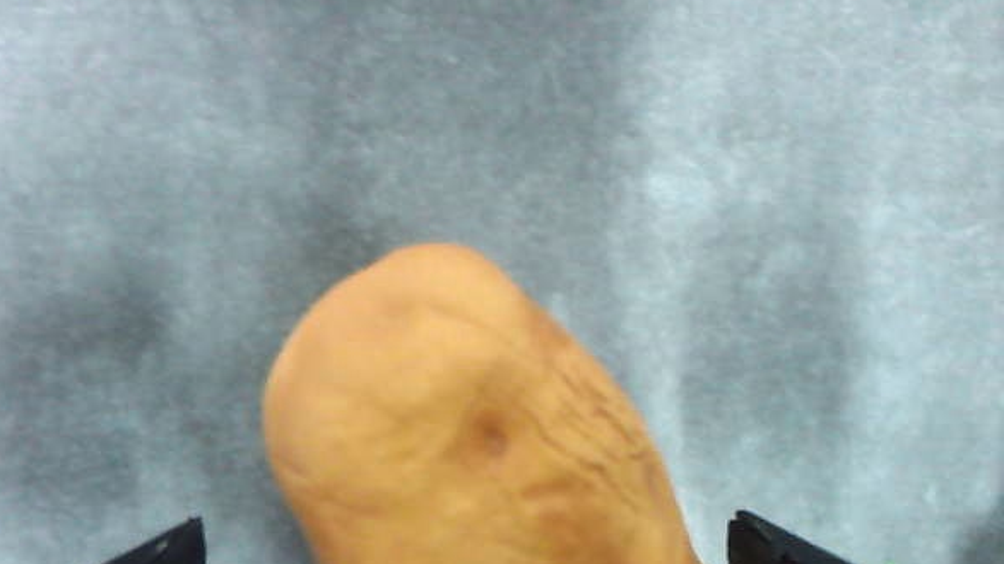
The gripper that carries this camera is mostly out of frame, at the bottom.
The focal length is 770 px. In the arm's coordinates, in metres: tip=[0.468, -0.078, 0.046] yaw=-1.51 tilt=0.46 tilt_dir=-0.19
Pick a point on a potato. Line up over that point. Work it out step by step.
Potato: pixel (491, 520)
Spot straight below the gripper: (469, 540)
Offset right in the picture ~ 0.001 m
Offset up in the picture ~ 0.006 m
Picture right, in the arm's axes = (cos(yaw), sin(yaw)) = (cos(-1.51), sin(-1.51)) = (0.061, -0.998)
Picture up, in the arm's axes = (-sin(yaw), cos(yaw)) = (0.998, 0.061)
Move = offset right * picture right + offset up * picture up = 0.001 * (0.061, -0.998) + 0.006 * (0.998, 0.061) = (0.006, -0.001) m
Goal = tip + move = (0.468, -0.078) + (0.006, -0.001) = (0.474, -0.079) m
Length of the move = sqrt(0.006**2 + (-0.001)**2) = 0.006 m
Lined up before the move (within 0.02 m)? 0.006 < 0.02, so yes
